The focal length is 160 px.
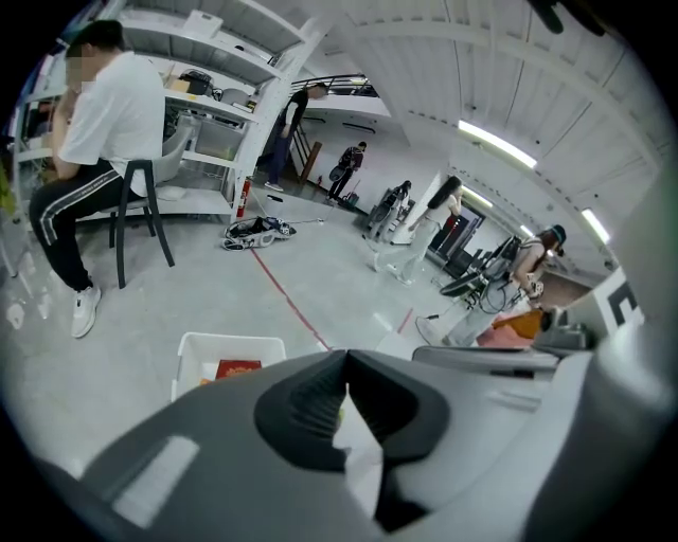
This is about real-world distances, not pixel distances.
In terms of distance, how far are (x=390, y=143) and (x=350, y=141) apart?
4.227 feet

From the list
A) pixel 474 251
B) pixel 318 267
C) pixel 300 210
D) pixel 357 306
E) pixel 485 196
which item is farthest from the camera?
pixel 474 251

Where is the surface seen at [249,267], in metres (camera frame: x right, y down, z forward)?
(-0.688, -0.019, 1.054)

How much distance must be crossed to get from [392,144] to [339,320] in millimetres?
4733

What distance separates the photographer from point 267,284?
1.017 m

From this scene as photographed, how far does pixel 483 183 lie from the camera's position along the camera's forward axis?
3162mm

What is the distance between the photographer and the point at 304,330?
34.25 inches

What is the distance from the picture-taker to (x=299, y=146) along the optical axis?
4069 millimetres

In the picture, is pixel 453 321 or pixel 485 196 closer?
pixel 453 321

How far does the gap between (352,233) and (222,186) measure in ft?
7.561

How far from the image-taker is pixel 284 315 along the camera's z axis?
2.897ft

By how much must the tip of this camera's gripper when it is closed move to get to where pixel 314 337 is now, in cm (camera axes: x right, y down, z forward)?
(-18.3, 33.3, 75.6)

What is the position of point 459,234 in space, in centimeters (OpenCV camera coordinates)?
(469.8, -145.9, 567.1)

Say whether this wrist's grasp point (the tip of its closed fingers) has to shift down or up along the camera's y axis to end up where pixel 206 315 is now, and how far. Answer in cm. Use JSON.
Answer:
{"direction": "down", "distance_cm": 17.5}

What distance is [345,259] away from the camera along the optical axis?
193.9 cm

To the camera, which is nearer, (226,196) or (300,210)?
(226,196)

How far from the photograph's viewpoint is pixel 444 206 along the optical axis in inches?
66.39

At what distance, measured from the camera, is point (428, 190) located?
3562 mm

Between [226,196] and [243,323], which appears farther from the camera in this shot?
[226,196]

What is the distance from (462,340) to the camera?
1322 mm

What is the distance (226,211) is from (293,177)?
356.1 centimetres

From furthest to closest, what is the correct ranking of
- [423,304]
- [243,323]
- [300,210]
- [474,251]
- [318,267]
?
[474,251] → [300,210] → [423,304] → [318,267] → [243,323]

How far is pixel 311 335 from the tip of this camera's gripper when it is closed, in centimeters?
84.9

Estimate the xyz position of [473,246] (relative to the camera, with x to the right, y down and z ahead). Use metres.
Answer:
(4.639, -0.863, 4.848)

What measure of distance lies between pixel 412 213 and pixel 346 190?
2.023 meters

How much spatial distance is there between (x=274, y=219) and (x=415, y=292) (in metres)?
2.071

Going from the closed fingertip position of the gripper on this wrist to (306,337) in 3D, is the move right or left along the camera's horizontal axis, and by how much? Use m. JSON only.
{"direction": "left", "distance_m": 0.221}
